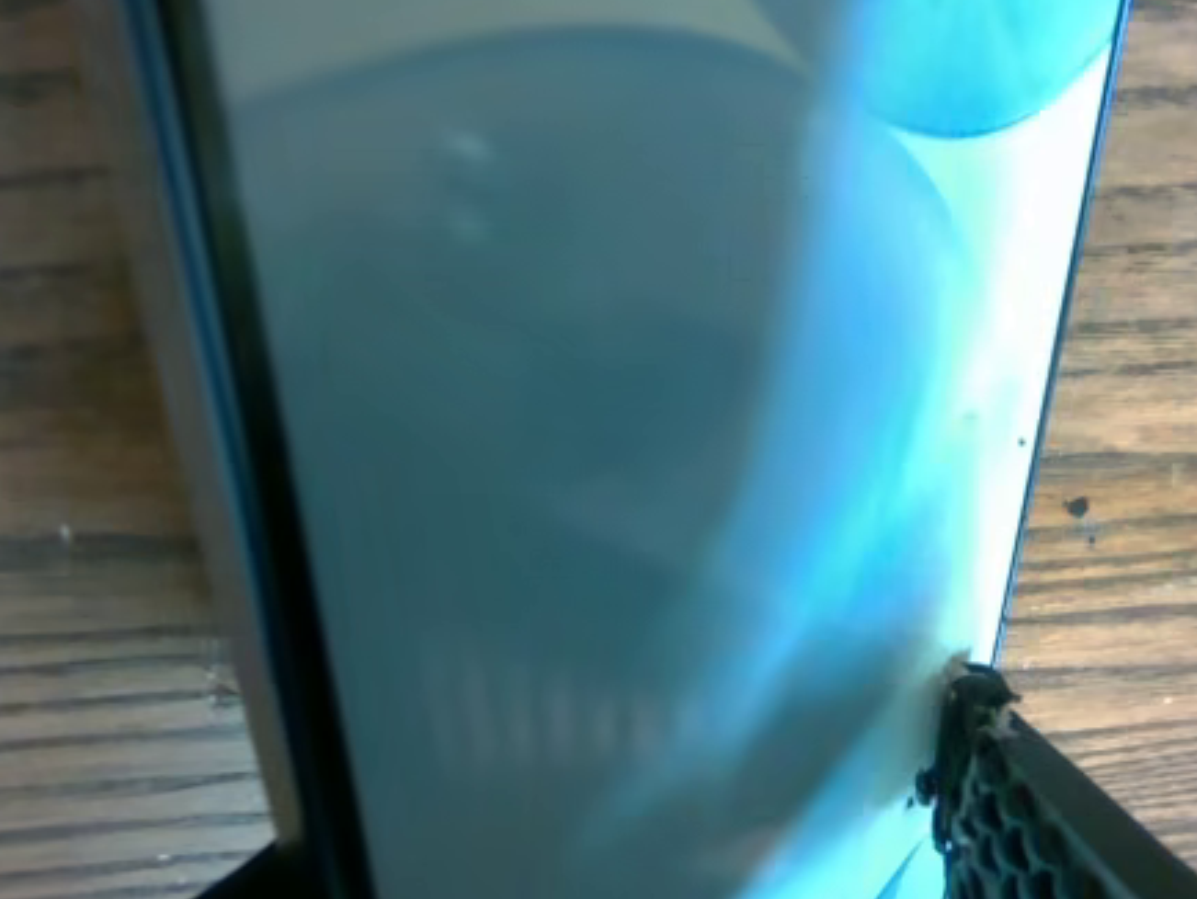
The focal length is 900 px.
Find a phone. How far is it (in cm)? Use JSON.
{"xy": [610, 199], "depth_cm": 6.7}
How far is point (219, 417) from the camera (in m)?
0.078
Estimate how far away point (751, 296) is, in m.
0.072
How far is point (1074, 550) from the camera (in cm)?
10.7
